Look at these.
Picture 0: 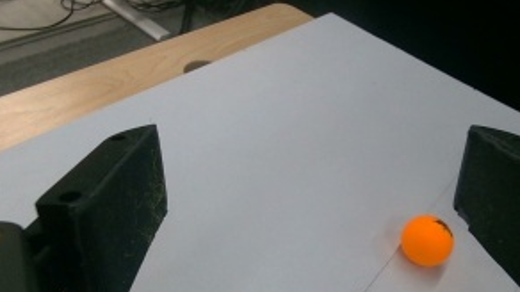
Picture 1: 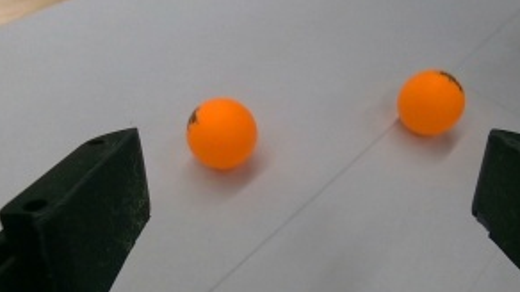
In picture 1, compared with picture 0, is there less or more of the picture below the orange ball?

more

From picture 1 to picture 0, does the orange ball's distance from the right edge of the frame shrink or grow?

shrink

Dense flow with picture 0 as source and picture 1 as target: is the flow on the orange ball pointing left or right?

left

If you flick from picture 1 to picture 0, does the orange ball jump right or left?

right

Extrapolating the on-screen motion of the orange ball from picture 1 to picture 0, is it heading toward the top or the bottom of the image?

the bottom

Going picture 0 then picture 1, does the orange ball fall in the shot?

no

